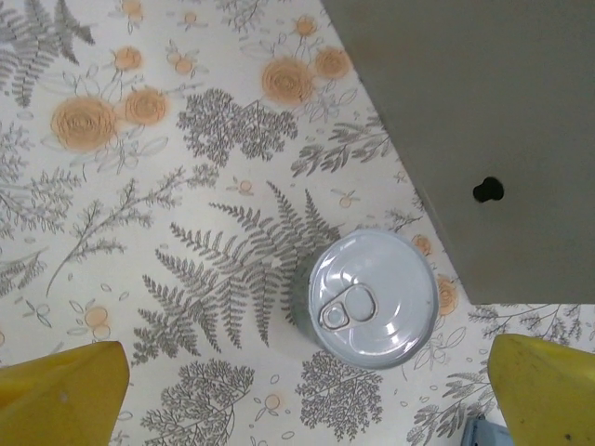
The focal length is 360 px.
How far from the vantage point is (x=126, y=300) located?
22.6 cm

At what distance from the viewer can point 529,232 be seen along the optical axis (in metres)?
0.197

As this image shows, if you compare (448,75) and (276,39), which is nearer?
(448,75)

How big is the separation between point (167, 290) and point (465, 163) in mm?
203

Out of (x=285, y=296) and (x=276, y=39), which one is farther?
(x=276, y=39)

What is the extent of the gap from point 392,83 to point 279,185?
108 millimetres

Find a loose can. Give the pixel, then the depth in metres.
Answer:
(372, 297), 0.193 metres

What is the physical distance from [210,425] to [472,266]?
0.661ft

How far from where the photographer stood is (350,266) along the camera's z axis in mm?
194

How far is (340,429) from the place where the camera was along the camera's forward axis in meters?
0.234

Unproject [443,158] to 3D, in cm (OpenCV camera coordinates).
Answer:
(9.4, -4.3, 23.7)

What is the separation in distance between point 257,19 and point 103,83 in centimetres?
12.7

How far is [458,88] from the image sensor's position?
20.4 cm

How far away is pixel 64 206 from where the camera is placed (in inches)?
9.07

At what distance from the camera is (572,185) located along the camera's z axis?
0.539ft

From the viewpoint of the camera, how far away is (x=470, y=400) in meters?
0.255

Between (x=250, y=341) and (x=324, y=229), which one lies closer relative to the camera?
(x=250, y=341)

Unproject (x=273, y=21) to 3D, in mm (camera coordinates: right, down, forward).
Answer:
(-22, -162, 289)
